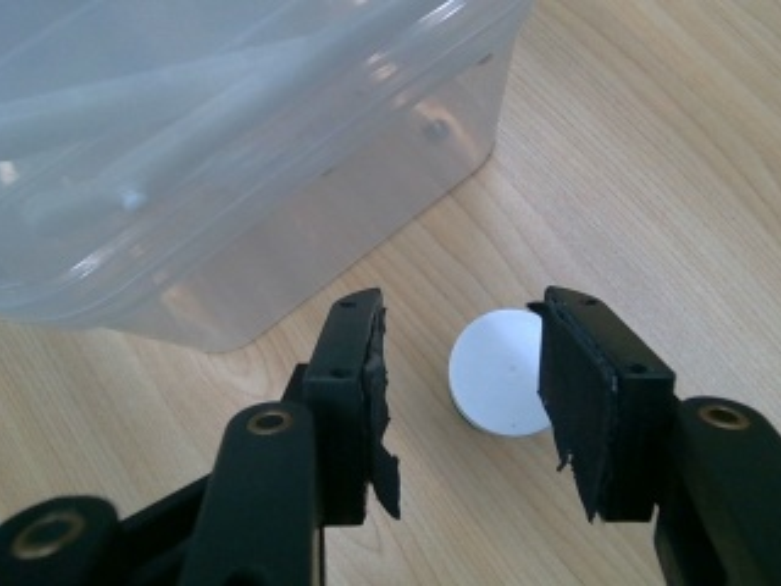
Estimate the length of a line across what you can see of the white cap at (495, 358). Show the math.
True span ≈ 3.8 cm
Opposite edges: (492, 312), (501, 436)
Span in the image = √((501 − 492)² + (436 − 312)²) = 124 px
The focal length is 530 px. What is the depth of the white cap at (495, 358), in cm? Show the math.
Distance from the camera = focal length × true span / span in the image = 530 × 3.8 / 124 = 16.2 cm
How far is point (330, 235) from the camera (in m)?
0.20
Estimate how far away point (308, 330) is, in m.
0.23
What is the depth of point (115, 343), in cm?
22.9
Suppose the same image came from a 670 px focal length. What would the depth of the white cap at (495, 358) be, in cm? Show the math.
Distance from the camera = focal length × true span / span in the image = 670 × 3.8 / 124 = 20.5 cm
